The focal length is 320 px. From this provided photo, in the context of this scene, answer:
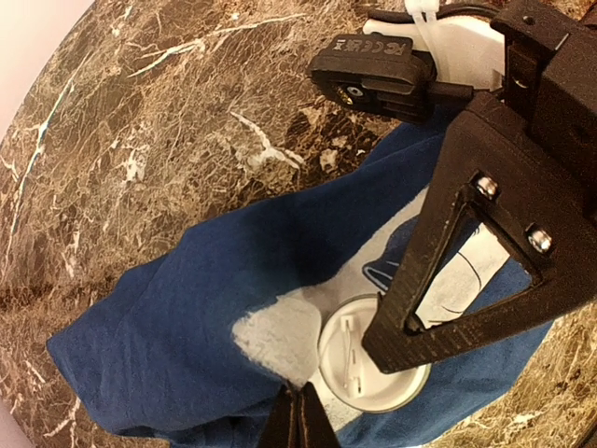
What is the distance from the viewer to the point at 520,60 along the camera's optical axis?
0.06 m

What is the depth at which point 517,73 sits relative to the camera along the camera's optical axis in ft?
0.20

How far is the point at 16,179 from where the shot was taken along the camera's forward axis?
27.7cm

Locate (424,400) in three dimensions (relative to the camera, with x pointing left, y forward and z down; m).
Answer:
(-0.081, 0.162, 0.106)

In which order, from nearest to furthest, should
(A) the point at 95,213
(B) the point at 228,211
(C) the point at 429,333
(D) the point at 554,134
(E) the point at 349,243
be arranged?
(D) the point at 554,134
(C) the point at 429,333
(E) the point at 349,243
(B) the point at 228,211
(A) the point at 95,213

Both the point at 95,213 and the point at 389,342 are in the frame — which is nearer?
the point at 389,342

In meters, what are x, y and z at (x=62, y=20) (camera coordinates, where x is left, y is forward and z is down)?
(0.308, 0.292, -0.276)

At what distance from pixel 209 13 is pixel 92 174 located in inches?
7.18

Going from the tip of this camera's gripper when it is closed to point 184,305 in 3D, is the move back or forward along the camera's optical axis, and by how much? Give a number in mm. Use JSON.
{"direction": "forward", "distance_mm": 54}

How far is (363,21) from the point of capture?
0.718 feet

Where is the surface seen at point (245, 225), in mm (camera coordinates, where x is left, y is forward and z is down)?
(24, 171, 0)

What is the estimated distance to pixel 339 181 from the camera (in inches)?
7.34

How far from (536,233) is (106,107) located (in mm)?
325

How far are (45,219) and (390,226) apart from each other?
0.32m

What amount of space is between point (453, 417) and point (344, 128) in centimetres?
20.9

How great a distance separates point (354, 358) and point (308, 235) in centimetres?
8.1

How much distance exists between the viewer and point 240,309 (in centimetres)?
13.9

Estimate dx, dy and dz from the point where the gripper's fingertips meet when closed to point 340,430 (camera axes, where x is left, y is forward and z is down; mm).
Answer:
(-28, 69, 68)

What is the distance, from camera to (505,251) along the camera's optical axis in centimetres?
17.1

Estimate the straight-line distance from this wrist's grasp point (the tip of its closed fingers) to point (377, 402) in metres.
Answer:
0.03

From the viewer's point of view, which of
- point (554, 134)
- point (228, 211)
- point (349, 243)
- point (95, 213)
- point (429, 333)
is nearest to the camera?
point (554, 134)

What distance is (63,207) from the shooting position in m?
0.26

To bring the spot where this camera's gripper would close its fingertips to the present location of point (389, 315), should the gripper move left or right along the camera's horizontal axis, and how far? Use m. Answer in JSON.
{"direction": "right", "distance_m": 0.029}

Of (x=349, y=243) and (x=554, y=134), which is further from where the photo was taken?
(x=349, y=243)

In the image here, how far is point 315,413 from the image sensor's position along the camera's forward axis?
7.1 centimetres

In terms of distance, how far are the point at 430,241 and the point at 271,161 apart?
153 mm

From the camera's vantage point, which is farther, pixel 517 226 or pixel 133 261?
pixel 133 261
